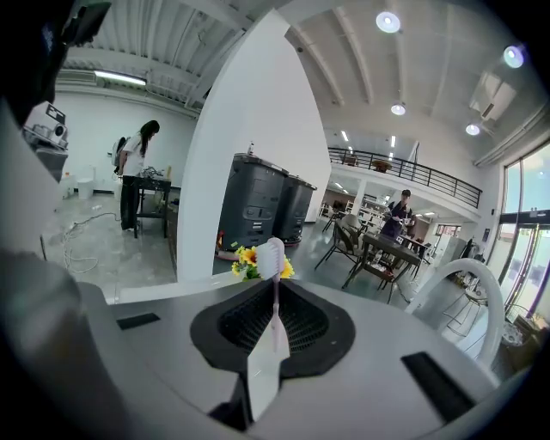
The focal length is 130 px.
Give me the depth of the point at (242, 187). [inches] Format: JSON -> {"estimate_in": 44.4}
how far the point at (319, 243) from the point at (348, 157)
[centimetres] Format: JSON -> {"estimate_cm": 488.3}
